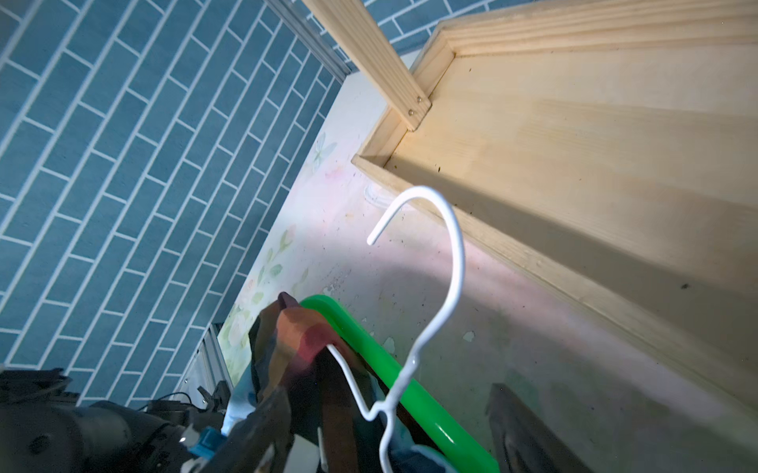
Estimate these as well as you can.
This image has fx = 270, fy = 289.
Relative to the camera, the green basket near column 356, row 336 sits at a depth of 22.2 cm.
To line the gripper up with the green basket near column 356, row 336, it needs to move 2.3 cm left.
